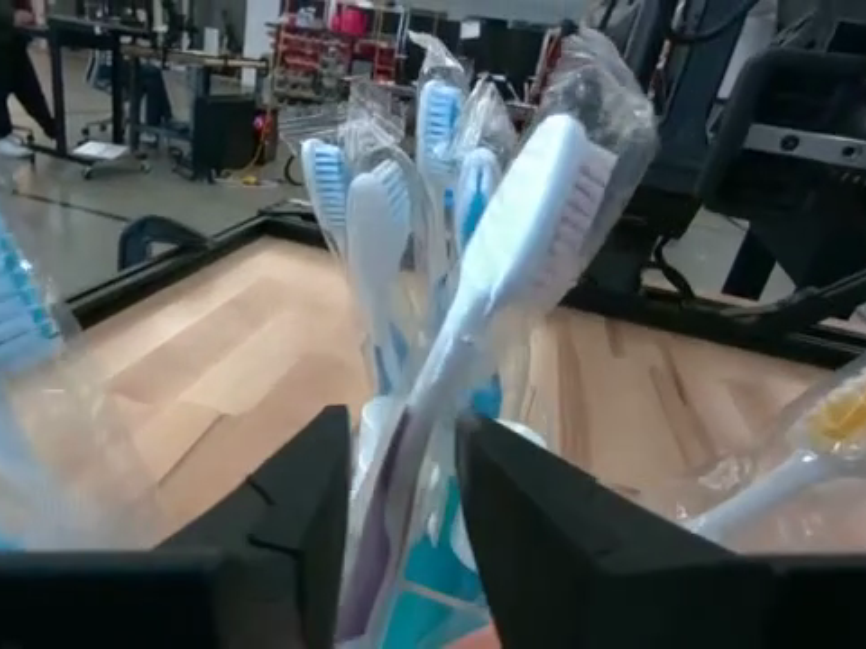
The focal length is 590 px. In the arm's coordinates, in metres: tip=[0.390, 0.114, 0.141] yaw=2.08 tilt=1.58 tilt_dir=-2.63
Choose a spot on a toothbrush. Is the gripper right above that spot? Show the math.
Toothbrush: pixel (518, 262)
Going straight down, the gripper lands at: (387, 505)
Gap right in the picture ≈ 0.017 m
Gap up in the picture ≈ 0.011 m
Picture right, in the arm's axes = (cos(yaw), sin(yaw)) = (cos(2.08), sin(2.08)) = (-0.487, 0.873)
Picture up, in the arm's axes = (-sin(yaw), cos(yaw)) = (-0.873, -0.487)
Move = gap right · picture right + gap up · picture up = 0.017 · (-0.487, 0.873) + 0.011 · (-0.873, -0.487) = (-0.018, 0.009) m
Target = tip + move = (0.390, 0.114) + (-0.018, 0.009) = (0.372, 0.123) m
Distance to move = √((-0.018)² + 0.009²) = 0.02012 m
Lined up (within 0.02 m)? 0.02012 ≥ 0.02, so no
